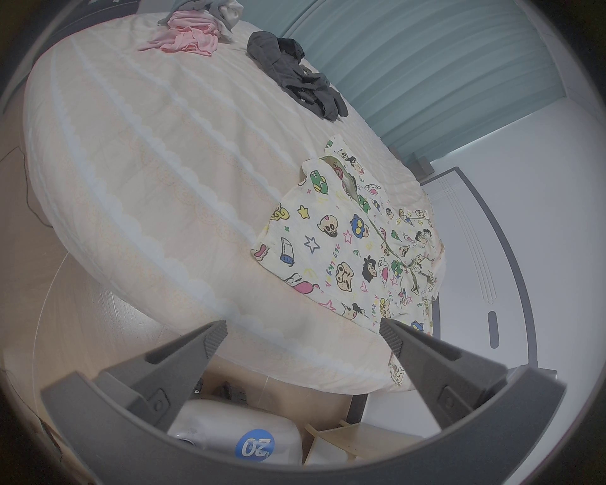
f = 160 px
[request] What's the depth to the spot at 444,260 in millimeters? A rough figure will do.
[reply] 581 millimeters.
[request] What's the depth to the spot at 308,224 in millimeters? A rough figure will do.
[reply] 236 millimeters.
[request] What's the depth to the spot at 241,346 in millimeters? A rough figure will do.
[reply] 144 millimeters.
[request] What's the depth to the spot at 393,147 in millimeters? A rough figure will do.
[reply] 1347 millimeters.
